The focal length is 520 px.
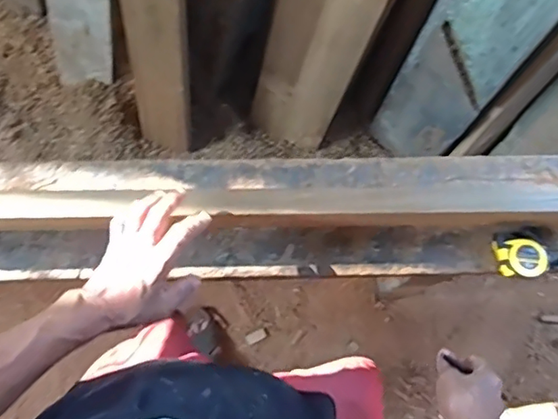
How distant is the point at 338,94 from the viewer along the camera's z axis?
3.633ft

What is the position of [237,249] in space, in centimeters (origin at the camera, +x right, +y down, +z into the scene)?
(-6.1, 5.5, 80.7)

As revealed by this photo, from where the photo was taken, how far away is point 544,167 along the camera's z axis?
2.749 ft

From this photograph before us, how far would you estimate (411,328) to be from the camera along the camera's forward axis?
1355 millimetres

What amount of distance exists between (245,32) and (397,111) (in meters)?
0.409

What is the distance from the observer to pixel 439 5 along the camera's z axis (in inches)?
36.40

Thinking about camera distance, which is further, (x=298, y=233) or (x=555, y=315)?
(x=555, y=315)

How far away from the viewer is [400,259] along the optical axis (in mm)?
807

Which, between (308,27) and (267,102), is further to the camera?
(267,102)

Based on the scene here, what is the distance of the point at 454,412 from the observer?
599mm

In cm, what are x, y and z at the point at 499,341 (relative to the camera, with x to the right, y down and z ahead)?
(54.4, 31.4, 133.0)

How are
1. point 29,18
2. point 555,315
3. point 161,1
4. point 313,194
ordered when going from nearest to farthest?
1. point 313,194
2. point 161,1
3. point 29,18
4. point 555,315

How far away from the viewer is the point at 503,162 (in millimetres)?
839

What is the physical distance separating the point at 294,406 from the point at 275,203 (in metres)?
0.244

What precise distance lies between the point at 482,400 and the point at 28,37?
1.113 m

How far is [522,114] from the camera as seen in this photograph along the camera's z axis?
1136 millimetres

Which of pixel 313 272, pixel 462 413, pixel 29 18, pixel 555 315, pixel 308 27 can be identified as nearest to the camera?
pixel 462 413

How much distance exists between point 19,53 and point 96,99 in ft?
0.653

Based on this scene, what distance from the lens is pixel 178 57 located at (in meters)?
0.996

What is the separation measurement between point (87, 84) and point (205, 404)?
878 mm

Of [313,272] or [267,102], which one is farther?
[267,102]

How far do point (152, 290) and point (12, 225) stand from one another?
1.087ft

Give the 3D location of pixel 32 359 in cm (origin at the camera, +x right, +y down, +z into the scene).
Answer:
(-22.7, 13.3, 51.4)
